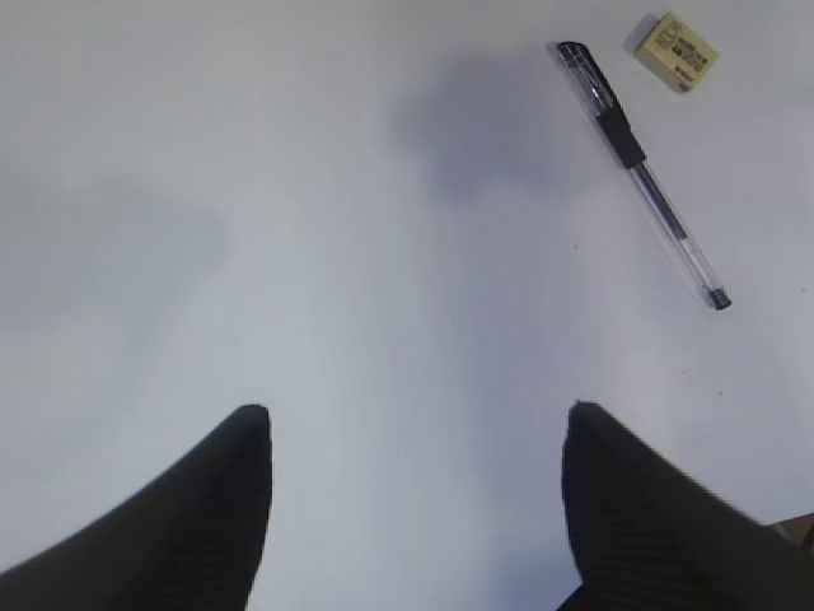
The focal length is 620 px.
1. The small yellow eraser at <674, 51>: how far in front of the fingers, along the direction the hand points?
Approx. 217 millimeters.
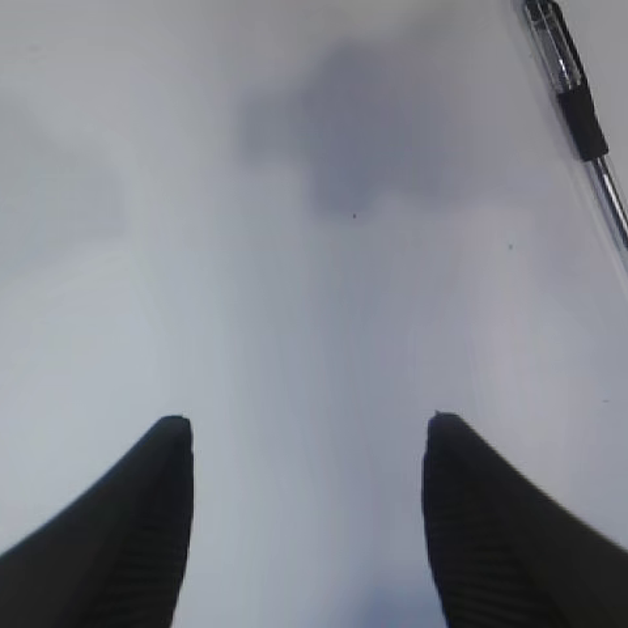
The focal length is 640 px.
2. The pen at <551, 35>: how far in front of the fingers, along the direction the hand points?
Approx. 173 millimeters.
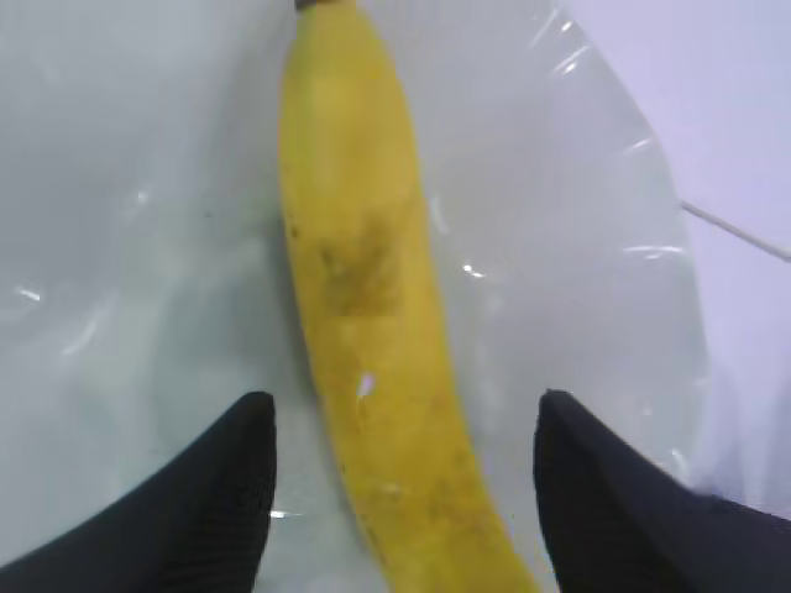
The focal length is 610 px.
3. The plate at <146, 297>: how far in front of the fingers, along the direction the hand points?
Approx. 47 millimeters.
